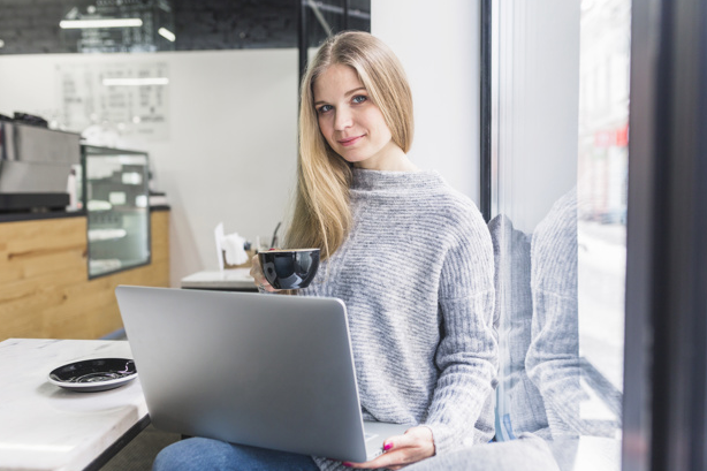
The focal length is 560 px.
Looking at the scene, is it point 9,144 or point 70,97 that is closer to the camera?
point 9,144

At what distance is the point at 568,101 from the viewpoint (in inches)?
36.1

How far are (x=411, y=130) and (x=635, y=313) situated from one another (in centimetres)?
79

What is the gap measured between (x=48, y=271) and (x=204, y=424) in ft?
9.72

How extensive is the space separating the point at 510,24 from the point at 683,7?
3.29 feet

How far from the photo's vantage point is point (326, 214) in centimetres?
121

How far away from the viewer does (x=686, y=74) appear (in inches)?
18.5

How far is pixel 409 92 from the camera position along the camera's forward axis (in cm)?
123

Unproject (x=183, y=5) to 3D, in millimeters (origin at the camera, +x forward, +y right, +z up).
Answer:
(5278, -1602, 2172)

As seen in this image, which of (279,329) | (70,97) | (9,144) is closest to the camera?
(279,329)

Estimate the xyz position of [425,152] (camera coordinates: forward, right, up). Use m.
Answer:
(1.77, 0.23, 0.26)

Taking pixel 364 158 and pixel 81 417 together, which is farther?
pixel 364 158

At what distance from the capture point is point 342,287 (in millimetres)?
1137

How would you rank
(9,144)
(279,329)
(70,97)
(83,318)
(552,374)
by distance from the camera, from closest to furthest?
1. (279,329)
2. (552,374)
3. (9,144)
4. (83,318)
5. (70,97)

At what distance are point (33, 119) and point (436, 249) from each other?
300 centimetres

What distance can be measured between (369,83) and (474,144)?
682mm

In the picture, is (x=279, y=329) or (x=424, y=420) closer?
(x=279, y=329)

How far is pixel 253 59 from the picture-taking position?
5.37 meters

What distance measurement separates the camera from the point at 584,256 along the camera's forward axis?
808 millimetres

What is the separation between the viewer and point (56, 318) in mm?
3424

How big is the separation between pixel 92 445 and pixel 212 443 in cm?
24

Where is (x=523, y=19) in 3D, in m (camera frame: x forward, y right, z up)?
(1.25, 0.38, 0.48)

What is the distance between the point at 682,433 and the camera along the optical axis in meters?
0.49
